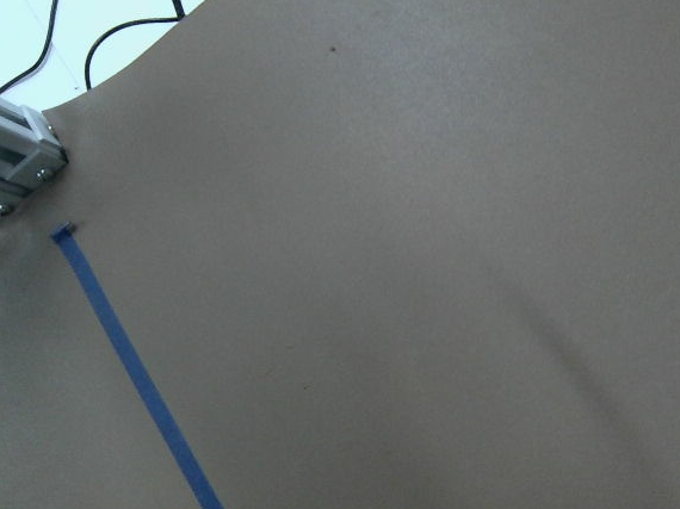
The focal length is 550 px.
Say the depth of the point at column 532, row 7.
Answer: about 0.275 m
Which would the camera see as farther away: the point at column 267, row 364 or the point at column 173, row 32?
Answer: the point at column 173, row 32
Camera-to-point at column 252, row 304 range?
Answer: about 0.288 m
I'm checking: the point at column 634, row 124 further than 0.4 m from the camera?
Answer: no
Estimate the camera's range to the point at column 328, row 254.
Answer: about 0.282 m
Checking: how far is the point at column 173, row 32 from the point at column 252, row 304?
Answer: about 0.170 m
